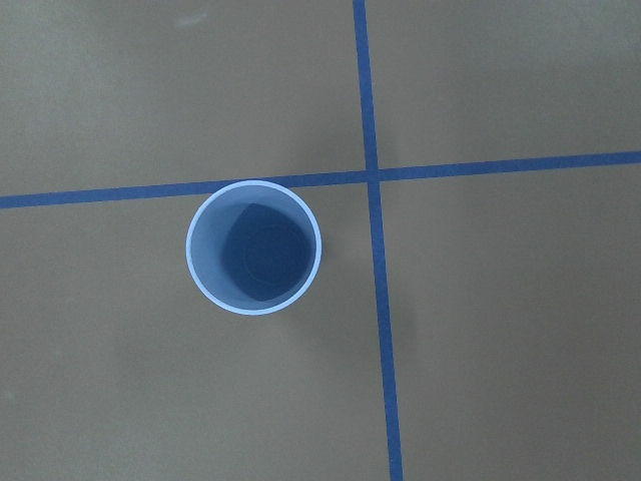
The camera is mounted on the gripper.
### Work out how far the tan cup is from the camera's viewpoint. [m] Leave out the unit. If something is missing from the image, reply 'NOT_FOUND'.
NOT_FOUND

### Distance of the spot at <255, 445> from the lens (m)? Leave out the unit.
0.366

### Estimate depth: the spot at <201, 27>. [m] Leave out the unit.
0.382

